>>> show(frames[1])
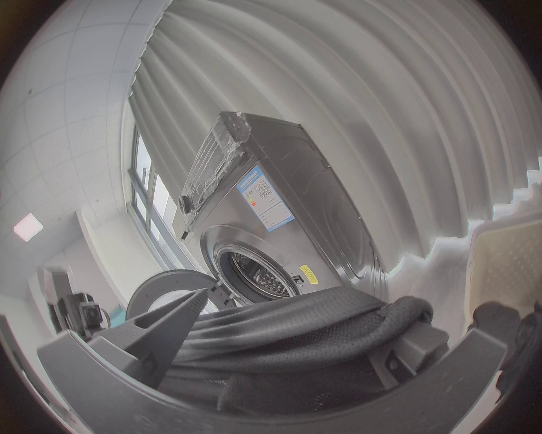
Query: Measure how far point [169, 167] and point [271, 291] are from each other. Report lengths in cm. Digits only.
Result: 122.6
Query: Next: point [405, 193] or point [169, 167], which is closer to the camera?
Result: point [405, 193]
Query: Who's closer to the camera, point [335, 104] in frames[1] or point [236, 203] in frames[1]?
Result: point [236, 203] in frames[1]
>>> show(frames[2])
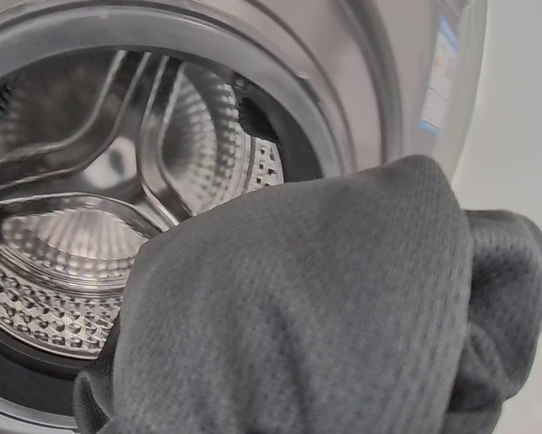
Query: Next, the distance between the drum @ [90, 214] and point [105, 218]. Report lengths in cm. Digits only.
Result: 2.6
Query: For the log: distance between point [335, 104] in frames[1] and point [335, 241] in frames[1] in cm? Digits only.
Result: 52.9
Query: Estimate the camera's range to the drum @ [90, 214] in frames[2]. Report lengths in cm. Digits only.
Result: 35.4
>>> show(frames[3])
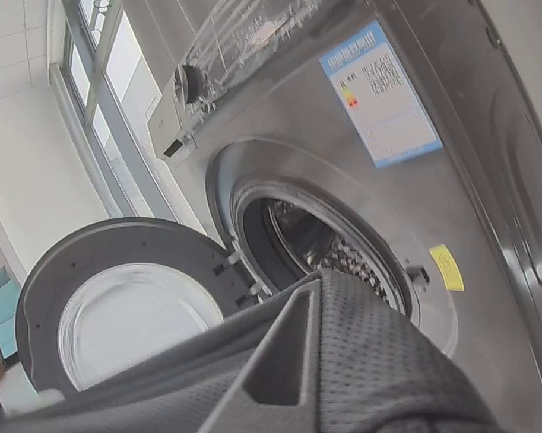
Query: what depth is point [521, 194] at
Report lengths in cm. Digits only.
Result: 26.9
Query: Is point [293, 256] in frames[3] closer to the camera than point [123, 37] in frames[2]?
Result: No.
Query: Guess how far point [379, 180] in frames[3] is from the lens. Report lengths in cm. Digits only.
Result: 26.9
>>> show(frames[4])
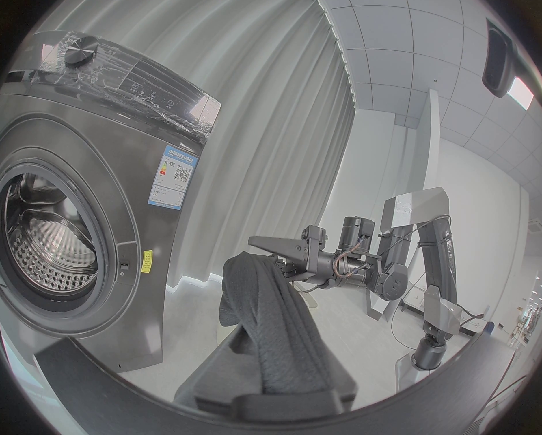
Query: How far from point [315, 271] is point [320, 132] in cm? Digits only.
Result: 160.4
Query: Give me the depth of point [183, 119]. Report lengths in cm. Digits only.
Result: 20.9
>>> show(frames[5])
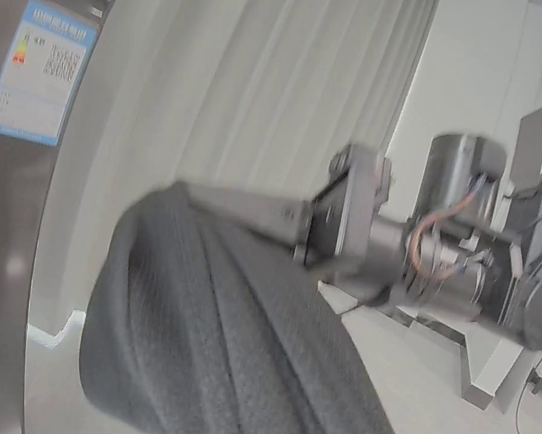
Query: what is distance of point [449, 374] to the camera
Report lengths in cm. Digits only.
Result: 154.7
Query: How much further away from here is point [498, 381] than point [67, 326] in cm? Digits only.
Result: 40.7
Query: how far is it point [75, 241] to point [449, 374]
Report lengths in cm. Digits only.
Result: 193.9
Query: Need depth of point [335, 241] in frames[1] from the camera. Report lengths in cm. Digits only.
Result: 29.7
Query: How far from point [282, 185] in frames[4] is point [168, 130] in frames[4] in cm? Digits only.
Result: 107.2
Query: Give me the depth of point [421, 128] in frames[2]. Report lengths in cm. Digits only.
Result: 22.1
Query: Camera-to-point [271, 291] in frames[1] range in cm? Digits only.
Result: 57.6
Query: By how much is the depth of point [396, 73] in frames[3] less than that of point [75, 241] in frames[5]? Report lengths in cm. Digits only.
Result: 52.3
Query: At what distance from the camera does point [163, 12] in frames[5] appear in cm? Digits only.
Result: 66.0
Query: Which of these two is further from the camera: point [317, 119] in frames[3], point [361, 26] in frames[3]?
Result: point [317, 119] in frames[3]
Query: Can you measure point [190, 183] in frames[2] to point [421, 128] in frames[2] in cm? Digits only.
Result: 35.4
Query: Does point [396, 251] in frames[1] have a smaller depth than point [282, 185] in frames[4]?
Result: Yes.
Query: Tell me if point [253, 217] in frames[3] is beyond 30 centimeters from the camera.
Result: Yes.
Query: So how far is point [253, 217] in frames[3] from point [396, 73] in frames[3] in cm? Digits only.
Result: 40.1
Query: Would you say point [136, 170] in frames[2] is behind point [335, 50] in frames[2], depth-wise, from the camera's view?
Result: Yes.
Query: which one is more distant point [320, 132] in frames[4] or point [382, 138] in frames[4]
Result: point [382, 138] in frames[4]
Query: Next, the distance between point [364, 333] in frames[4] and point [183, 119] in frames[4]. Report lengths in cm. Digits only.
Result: 161.7
